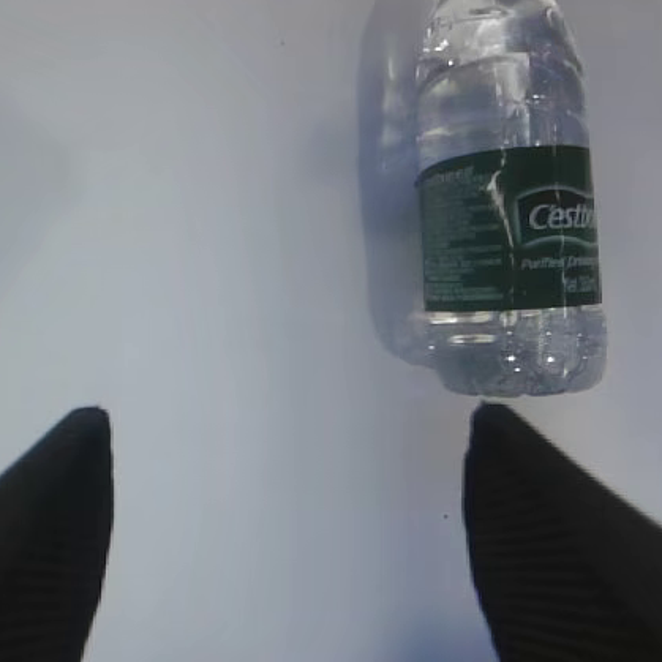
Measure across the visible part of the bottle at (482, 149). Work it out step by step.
Actual size ~ 5.7 cm
Opposite edges: (418, 154), (588, 143)
Apparent size = sqrt((588 - 418)**2 + (154 - 143)**2) = 170 px
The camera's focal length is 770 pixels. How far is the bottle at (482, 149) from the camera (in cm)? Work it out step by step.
Depth = focal length * actual size / apparent size = 770 * 5.7 / 170 = 25.8 cm
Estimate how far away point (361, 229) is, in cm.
31.0
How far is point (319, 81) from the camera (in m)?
0.31
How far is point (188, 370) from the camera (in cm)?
30.4
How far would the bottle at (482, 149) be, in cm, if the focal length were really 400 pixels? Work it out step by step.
Depth = focal length * actual size / apparent size = 400 * 5.7 / 170 = 13.4 cm
